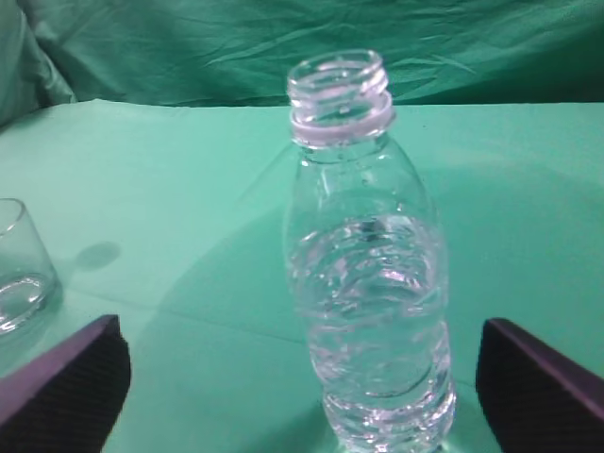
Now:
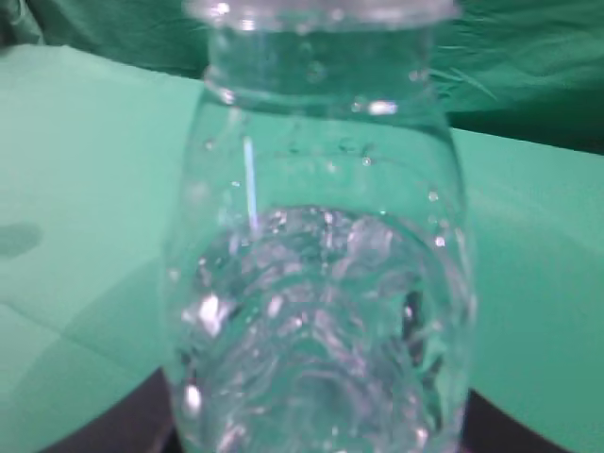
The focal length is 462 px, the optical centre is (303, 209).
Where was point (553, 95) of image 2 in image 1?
[524, 61]
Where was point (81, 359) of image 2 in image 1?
[178, 323]
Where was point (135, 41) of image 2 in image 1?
[155, 84]
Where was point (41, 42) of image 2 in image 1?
[73, 100]
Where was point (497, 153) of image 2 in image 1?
[484, 119]
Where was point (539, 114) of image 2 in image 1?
[515, 80]
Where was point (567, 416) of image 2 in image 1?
[557, 300]
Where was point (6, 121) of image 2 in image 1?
[64, 169]
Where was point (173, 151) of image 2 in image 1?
[209, 167]
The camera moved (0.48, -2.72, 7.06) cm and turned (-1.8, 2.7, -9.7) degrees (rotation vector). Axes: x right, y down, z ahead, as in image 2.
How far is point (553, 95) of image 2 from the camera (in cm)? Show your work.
Match in image 1: (524, 61)
Lens distortion: small
Corrected for the turn = (524, 61) rotated by (1.8, -2.7, 9.7) degrees = (522, 86)
Shift in x = 522 - 553 = -31 px
Pixels from centre = 522 - 303 = 219 px
Depth = (focal length × move right - pixels from centre × move ahead) / shift = (462 × 0.48 - 219 × 7.06) / (-31) = (221.76 - 1546.14) / (-31) = -1324.38 / (-31) = 42.7 cm
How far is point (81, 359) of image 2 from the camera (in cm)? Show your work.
Match in image 1: (178, 323)
Lens distortion: small
Corrected for the turn = (178, 323) rotated by (1.8, -2.7, 9.7) degrees = (139, 285)
Shift in y = 285 - 359 = -74 px
Pixels from centre = 285 - 209 = 76 px
Depth = (focal length × move down - pixels from centre × move ahead) / shift = (462 × (-2.72) - 76 × 7.06) / (-74) = (-1256.64 - 536.56) / (-74) = -1793.2 / (-74) = 24.2 cm
